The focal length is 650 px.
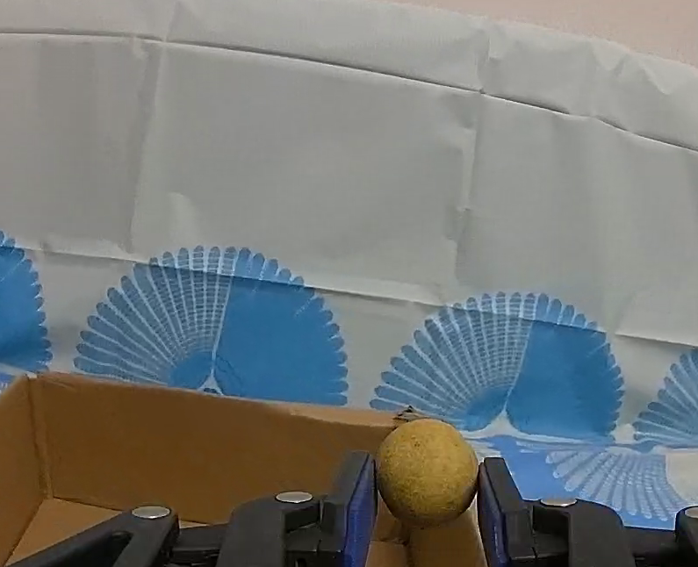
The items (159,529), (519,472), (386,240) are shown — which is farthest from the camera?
(386,240)

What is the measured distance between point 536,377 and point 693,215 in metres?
0.259

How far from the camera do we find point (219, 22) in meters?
0.615

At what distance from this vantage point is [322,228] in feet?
2.079

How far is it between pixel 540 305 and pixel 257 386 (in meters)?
0.297

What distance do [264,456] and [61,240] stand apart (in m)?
0.338

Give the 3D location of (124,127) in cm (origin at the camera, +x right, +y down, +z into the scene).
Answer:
(-22.3, -15.3, 60.9)

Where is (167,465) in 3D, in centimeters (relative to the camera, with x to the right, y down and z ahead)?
(-12.6, 12.2, 42.5)

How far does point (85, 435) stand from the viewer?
41.8 centimetres

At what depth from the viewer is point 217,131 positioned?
618 mm

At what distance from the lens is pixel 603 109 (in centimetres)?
65.0

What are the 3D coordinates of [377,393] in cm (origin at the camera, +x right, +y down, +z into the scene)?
(2.8, 11.0, 65.2)

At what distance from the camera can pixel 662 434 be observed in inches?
26.47

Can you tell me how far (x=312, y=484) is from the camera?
426 mm

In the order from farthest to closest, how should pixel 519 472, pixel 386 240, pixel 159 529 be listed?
pixel 386 240
pixel 519 472
pixel 159 529

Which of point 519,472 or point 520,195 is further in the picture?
point 520,195

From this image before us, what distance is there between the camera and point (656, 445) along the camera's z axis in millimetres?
652

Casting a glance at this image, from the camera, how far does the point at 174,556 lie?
87 mm

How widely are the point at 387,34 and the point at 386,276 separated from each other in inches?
9.65

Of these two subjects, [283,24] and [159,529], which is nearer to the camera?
[159,529]

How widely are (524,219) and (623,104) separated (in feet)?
0.580

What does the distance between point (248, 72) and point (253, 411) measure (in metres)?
0.356

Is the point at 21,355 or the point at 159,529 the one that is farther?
the point at 21,355
